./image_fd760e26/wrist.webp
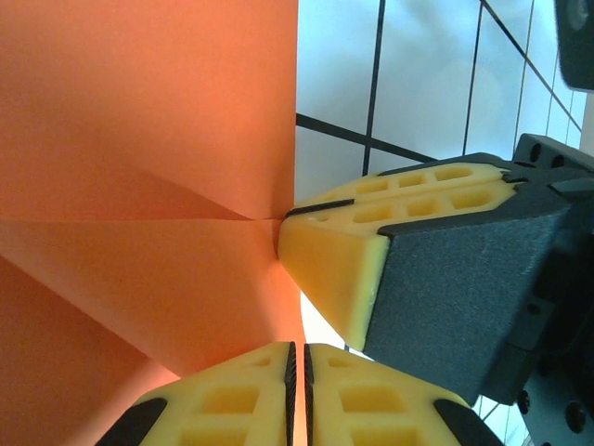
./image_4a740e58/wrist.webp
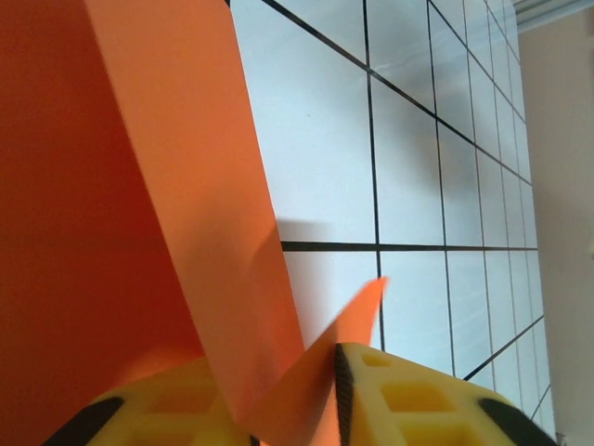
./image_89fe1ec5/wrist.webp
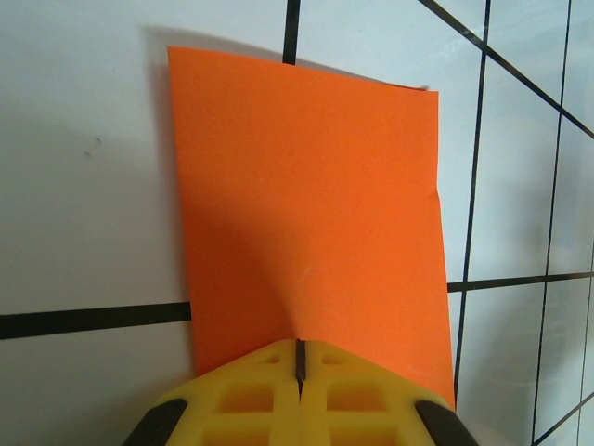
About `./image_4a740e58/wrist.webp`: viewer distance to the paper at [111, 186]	4 in.
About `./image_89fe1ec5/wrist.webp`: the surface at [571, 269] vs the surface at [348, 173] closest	The surface at [348, 173].
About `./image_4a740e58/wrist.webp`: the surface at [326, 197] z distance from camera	7 in.
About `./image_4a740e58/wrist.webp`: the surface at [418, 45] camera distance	10 in.
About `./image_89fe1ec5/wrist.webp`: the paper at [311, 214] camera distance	4 in.
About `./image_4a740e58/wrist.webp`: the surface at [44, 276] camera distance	3 in.
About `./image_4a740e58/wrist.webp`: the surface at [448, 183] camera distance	11 in.
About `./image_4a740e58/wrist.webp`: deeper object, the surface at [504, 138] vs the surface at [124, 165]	The surface at [504, 138].
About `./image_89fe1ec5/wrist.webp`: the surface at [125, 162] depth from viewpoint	3 in.
